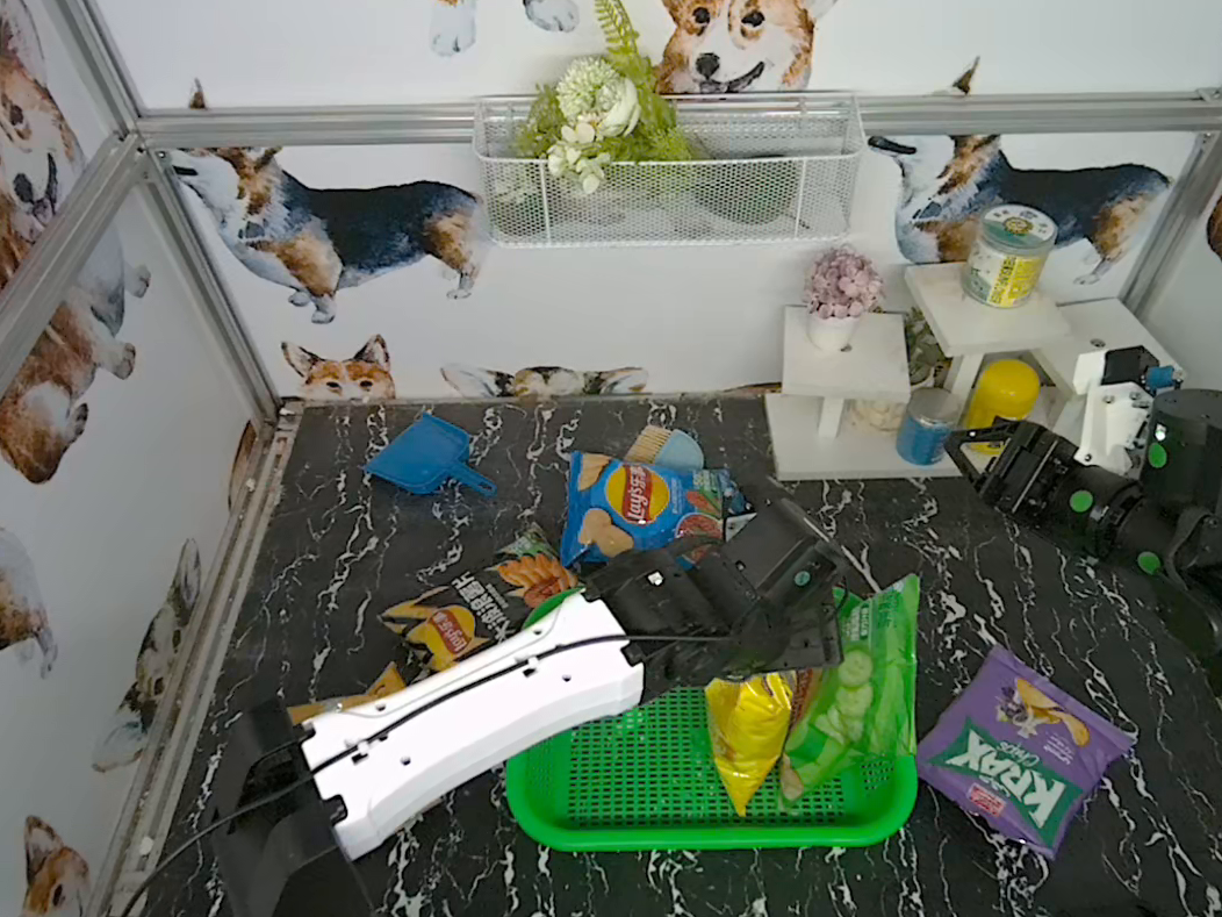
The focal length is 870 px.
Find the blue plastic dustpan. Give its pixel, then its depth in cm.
(432, 453), 119.7 cm
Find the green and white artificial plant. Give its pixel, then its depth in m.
(605, 109), 0.792 m
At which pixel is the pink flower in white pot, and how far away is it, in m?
(840, 284), 0.998 m
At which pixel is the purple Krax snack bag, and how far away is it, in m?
(1022, 753), 0.872 m
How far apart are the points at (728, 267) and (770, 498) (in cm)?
30.1
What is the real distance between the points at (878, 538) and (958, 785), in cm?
31.8
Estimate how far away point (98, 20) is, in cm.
86.3
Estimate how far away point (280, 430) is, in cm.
124.2
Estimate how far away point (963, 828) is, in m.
0.859
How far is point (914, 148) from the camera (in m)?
1.003
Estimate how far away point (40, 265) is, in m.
0.781
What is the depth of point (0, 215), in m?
0.755
